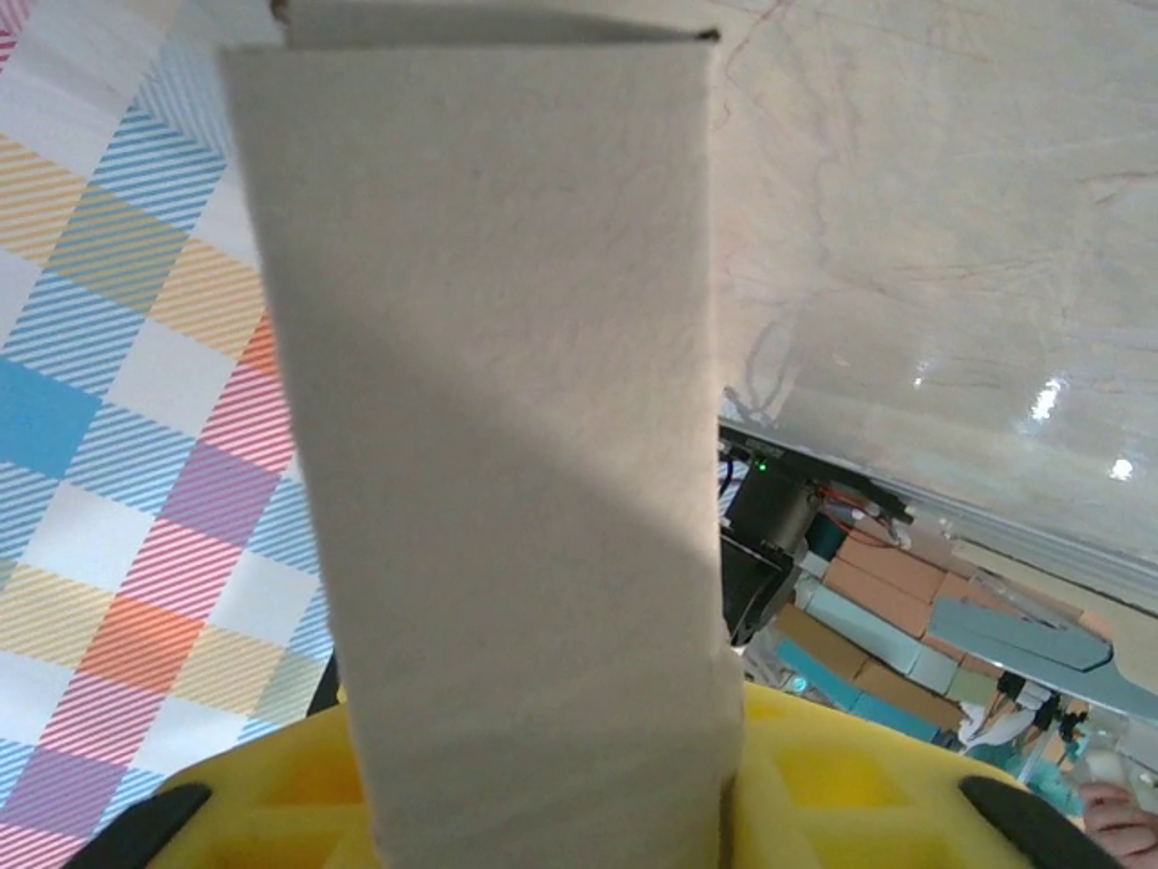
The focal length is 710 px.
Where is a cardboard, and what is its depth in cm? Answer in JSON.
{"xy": [509, 455], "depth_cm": 5.5}
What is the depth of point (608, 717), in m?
0.061
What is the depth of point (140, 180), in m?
0.638
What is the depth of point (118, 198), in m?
0.635
